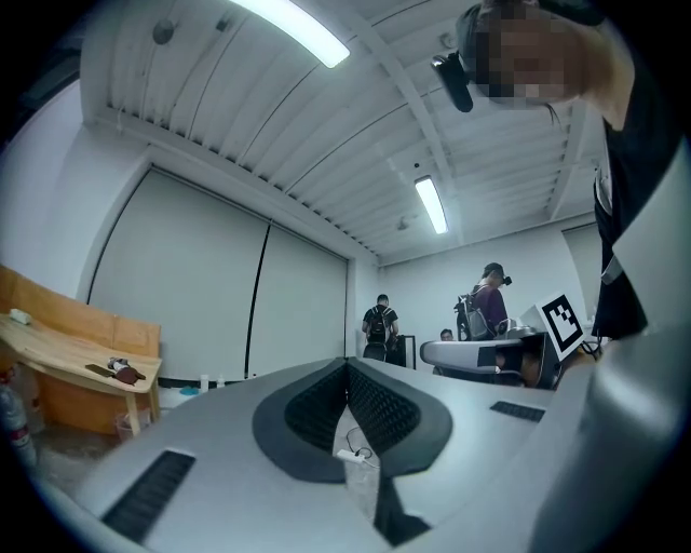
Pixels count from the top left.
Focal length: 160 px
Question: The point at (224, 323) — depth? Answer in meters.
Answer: 1.482 meters

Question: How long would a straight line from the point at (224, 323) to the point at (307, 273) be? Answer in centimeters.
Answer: 137.3 centimeters

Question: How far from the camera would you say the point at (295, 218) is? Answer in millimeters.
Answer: 2240 millimeters

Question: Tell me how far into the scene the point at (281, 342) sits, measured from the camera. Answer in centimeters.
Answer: 194.7 centimeters

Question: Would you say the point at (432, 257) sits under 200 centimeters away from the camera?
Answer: No

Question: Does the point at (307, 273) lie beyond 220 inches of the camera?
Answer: No

